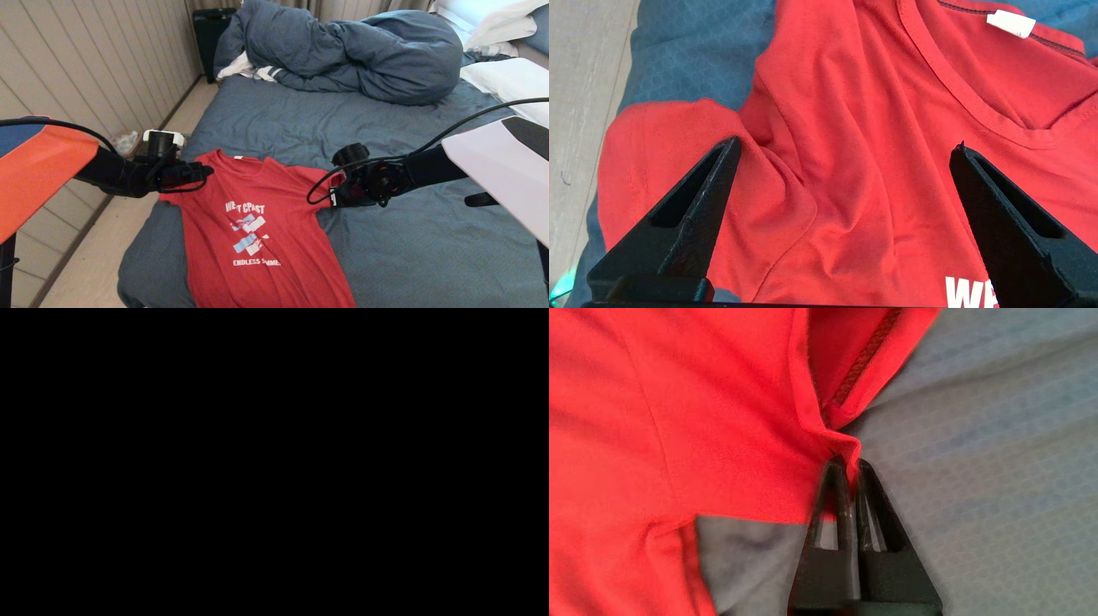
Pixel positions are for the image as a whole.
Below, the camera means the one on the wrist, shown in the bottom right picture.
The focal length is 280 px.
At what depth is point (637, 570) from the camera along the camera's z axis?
134 mm

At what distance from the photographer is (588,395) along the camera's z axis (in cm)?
11.6

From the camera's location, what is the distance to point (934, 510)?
155 millimetres

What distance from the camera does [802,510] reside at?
0.124 metres

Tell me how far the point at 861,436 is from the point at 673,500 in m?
0.092

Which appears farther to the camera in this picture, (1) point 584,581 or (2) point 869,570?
(1) point 584,581

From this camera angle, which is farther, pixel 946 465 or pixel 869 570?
pixel 946 465

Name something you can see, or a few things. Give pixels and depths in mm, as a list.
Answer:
- sheet (978, 479): 151 mm
- sleeve hem (845, 444): 114 mm

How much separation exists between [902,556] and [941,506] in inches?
3.46

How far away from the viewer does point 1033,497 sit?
15.4cm

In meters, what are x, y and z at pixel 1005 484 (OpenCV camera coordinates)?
(0.101, 0.011, 0.152)

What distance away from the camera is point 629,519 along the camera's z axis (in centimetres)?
12.6

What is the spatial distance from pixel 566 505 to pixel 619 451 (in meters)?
0.038

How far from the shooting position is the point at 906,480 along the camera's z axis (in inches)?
5.85

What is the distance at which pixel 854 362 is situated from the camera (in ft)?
0.378

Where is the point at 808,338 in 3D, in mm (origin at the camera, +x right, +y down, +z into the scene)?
(-7, -51, 111)

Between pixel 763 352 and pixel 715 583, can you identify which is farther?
pixel 715 583

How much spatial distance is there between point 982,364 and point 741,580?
17.2 cm
